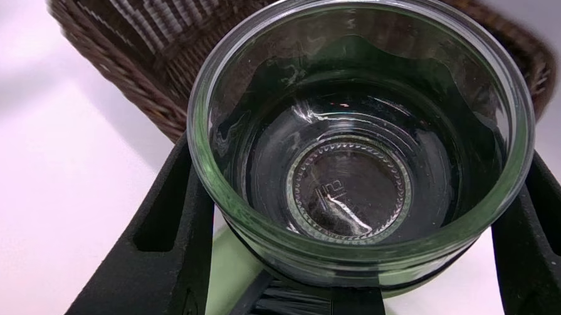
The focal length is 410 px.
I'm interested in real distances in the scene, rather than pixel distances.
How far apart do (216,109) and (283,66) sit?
0.090 ft

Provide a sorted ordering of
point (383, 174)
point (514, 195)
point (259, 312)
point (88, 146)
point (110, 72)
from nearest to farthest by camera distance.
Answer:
point (514, 195) → point (383, 174) → point (259, 312) → point (110, 72) → point (88, 146)

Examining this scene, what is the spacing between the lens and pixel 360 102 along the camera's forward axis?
0.418 feet

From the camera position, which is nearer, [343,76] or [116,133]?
[343,76]

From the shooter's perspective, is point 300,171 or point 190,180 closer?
point 190,180

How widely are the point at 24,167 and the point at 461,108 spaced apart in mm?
328

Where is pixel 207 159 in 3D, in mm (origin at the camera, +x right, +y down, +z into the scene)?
(-15, 0, 89)

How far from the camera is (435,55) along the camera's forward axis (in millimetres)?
108

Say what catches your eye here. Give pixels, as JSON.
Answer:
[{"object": "small clear glass cup", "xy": [360, 136]}]

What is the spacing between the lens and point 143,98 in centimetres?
23.0

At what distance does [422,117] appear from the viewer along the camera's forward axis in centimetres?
12.0

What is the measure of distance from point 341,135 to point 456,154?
35 millimetres

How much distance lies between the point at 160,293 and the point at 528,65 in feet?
0.79

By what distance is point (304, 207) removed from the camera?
12.0 cm

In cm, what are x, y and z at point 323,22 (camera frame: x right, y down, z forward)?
(1.2, -3.8, 11.4)

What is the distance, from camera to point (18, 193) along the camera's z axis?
1.033ft

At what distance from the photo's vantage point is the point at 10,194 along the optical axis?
315mm

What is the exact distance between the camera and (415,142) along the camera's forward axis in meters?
0.12
